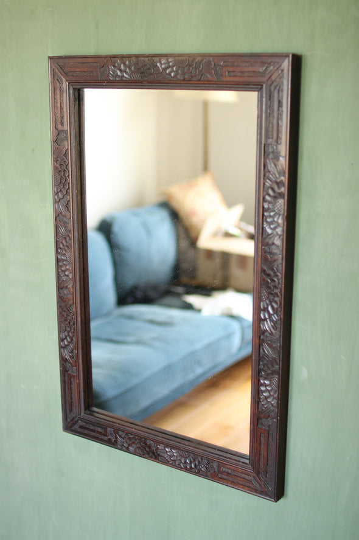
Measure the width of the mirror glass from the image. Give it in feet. 0.9 ft
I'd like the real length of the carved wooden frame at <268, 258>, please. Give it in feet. 2.4 ft
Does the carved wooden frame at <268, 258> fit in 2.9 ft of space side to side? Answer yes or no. yes
